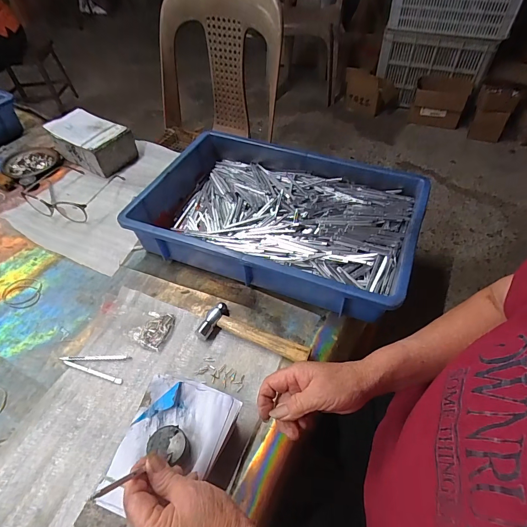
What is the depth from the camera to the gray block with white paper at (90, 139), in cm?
71.4
